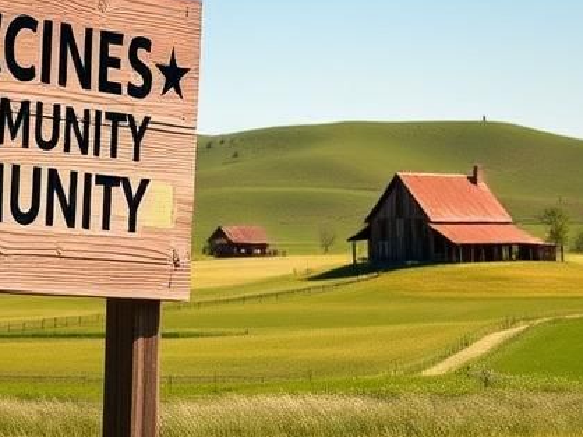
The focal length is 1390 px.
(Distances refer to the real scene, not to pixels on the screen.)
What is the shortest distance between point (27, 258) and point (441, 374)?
2993 cm

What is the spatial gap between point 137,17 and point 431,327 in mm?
49238

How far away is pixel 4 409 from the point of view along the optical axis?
83.7 ft

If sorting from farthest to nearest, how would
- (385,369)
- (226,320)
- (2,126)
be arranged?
(226,320) > (385,369) > (2,126)

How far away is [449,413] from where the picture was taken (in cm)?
2475

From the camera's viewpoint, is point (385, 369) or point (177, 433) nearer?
point (177, 433)

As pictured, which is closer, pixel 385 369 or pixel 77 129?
pixel 77 129

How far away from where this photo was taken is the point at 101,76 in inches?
267

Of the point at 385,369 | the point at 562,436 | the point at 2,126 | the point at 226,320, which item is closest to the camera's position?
the point at 2,126

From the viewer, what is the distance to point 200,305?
2963 inches

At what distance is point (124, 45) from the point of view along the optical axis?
6.87 meters

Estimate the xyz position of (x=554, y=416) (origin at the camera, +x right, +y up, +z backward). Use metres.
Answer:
(4.76, -3.59, -25.05)

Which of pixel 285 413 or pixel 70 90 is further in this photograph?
pixel 285 413

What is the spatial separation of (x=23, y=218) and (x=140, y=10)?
122 cm

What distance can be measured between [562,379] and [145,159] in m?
26.7

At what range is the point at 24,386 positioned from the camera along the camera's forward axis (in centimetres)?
3687

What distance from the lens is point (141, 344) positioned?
23.1 feet

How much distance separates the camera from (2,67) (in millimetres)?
6432

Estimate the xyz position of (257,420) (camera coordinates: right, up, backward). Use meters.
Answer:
(-0.60, -3.57, -24.60)

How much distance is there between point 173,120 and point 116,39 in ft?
1.65

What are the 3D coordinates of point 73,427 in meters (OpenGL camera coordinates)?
(-3.79, -3.64, -24.32)

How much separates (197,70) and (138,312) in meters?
1.26

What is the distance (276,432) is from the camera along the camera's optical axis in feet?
79.1
